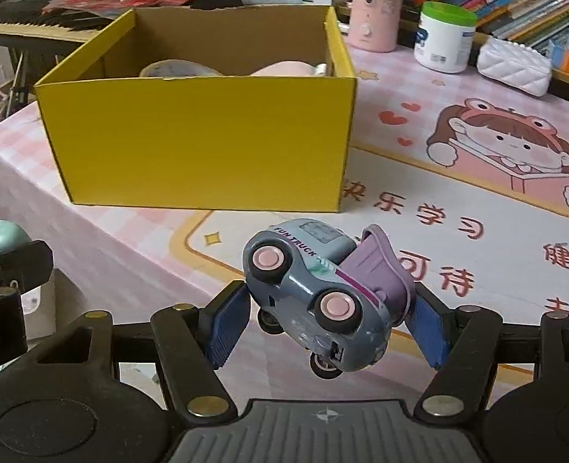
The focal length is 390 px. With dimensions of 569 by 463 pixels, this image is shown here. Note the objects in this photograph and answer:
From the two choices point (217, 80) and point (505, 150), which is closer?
point (217, 80)

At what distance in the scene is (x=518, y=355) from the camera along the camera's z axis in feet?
0.26

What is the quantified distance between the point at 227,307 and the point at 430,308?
2.30 inches

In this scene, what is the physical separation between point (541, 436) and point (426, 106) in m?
0.49

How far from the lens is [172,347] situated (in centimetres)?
8.0

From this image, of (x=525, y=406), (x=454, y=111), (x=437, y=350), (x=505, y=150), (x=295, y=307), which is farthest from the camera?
(x=454, y=111)

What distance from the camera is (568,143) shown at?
0.43 m

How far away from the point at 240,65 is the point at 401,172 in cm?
22.9

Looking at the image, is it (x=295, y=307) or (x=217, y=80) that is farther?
(x=217, y=80)

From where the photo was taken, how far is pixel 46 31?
70.7 centimetres

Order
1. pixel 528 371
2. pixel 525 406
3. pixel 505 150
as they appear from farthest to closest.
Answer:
pixel 505 150 → pixel 528 371 → pixel 525 406

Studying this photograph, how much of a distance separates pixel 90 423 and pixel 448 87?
59.2cm

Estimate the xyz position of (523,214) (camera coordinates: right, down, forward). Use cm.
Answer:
(22.6, -1.2, 33.1)

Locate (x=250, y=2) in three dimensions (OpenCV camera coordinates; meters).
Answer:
(-0.089, -0.521, 0.814)

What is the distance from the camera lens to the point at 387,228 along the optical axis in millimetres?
318

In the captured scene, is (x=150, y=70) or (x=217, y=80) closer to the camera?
(x=217, y=80)

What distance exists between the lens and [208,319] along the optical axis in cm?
10.2

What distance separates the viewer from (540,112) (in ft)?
1.61

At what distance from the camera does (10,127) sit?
42.7 centimetres

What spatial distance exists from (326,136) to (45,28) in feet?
2.78

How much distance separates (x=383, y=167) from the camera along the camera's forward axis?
0.38 metres

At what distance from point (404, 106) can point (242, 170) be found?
0.28m

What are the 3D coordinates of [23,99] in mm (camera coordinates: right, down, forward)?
(-976, -450, 1188)
